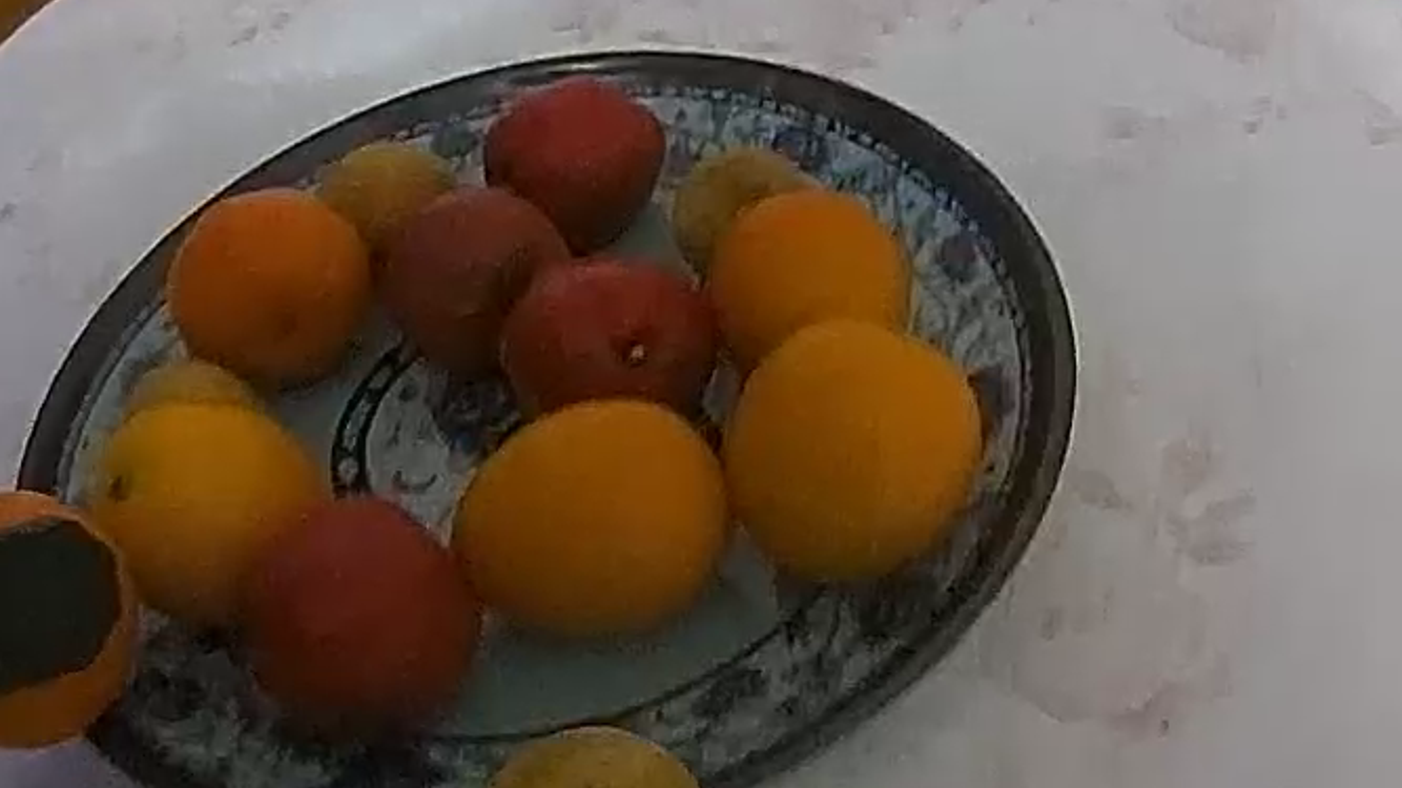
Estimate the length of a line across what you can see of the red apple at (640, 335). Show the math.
Actual span ~ 3.2 cm
Edge pixels: (500, 337), (717, 334)
Span in pixels = sqrt((717 - 500)**2 + (337 - 334)**2) = 217 px
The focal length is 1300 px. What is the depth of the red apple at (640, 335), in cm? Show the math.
Depth = focal length * actual span / span in pixels = 1300 * 3.2 / 217 = 19.2 cm
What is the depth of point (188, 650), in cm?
19.2
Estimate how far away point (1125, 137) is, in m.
0.242
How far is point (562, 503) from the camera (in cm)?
16.5
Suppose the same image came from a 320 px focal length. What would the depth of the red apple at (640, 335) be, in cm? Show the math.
Depth = focal length * actual span / span in pixels = 320 * 3.2 / 217 = 4.7 cm
